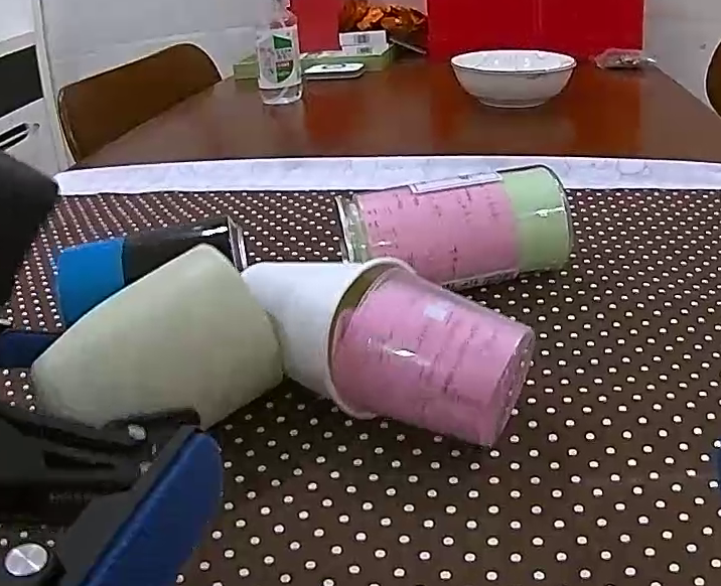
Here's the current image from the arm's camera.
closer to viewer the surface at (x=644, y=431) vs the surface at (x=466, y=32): The surface at (x=644, y=431).
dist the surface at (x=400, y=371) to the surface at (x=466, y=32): 100.2 cm.
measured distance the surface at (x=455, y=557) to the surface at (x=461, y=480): 4.0 cm.
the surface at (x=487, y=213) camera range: 34.7 cm.
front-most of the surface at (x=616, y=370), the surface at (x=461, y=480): The surface at (x=461, y=480).
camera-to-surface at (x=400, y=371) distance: 25.0 cm.
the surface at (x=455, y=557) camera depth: 22.1 cm.
